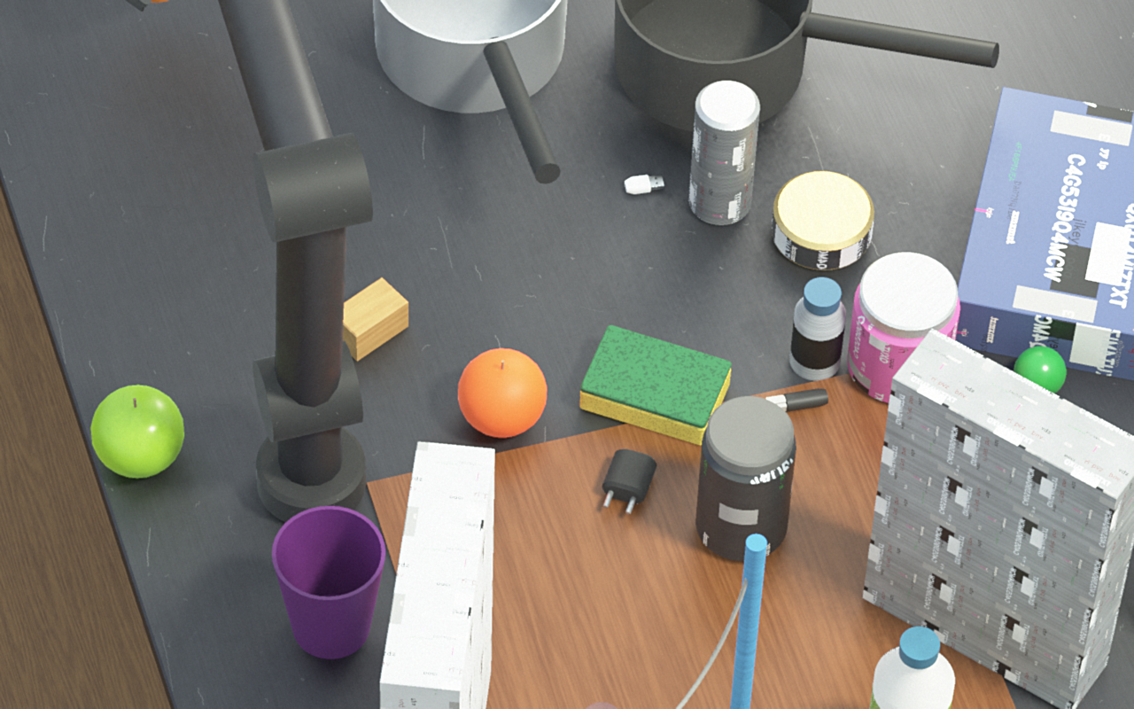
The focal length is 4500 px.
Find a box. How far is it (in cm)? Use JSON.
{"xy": [1002, 520], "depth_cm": 339.2}
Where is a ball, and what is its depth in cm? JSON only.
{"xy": [1042, 368], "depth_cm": 367.7}
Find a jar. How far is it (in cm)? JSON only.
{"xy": [745, 476], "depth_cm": 350.9}
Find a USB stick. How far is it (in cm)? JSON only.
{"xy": [643, 183], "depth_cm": 382.2}
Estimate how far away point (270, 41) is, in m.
3.37
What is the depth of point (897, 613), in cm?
356.9
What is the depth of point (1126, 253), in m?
3.72
